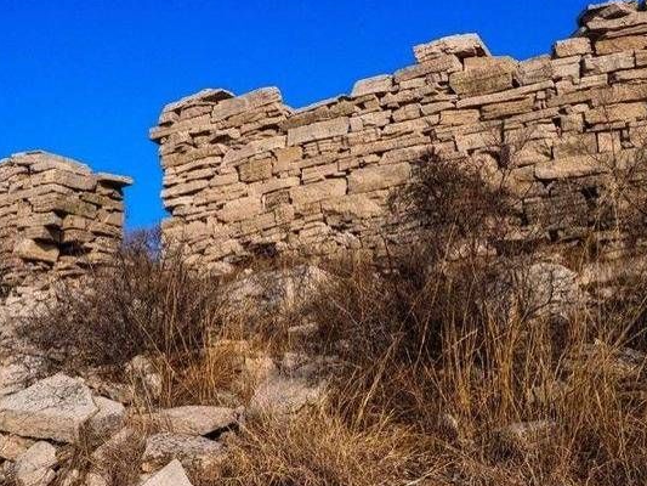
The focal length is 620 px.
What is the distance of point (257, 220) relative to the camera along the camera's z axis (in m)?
6.77

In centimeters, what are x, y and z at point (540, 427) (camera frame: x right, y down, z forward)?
(89, 75, 259)

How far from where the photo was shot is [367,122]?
6463 millimetres

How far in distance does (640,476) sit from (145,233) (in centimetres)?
562

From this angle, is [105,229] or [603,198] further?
[105,229]

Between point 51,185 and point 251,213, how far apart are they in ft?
11.1

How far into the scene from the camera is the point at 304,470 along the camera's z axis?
2.47m

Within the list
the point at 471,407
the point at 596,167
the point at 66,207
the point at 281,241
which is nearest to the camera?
the point at 471,407

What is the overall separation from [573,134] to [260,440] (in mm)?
4295

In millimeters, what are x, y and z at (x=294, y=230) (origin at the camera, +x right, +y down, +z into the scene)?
(-311, -134, 6537)

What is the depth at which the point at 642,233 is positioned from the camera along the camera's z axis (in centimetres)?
481

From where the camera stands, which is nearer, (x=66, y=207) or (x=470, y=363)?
(x=470, y=363)

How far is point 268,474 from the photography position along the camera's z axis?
2.56m

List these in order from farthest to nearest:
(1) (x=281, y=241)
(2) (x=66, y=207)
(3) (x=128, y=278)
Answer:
(2) (x=66, y=207) → (1) (x=281, y=241) → (3) (x=128, y=278)

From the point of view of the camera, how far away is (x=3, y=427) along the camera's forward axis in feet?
10.3

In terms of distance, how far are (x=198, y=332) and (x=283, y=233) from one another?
2671 millimetres

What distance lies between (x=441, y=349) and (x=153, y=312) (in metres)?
1.86

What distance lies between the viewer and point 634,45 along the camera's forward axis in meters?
5.76

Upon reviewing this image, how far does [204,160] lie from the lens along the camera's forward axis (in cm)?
722

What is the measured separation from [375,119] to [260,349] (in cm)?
334

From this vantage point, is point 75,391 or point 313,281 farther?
point 313,281

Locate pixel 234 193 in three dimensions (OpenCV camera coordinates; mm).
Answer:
(-1005, -556, 6981)

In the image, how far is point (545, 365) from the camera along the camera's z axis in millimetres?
2924
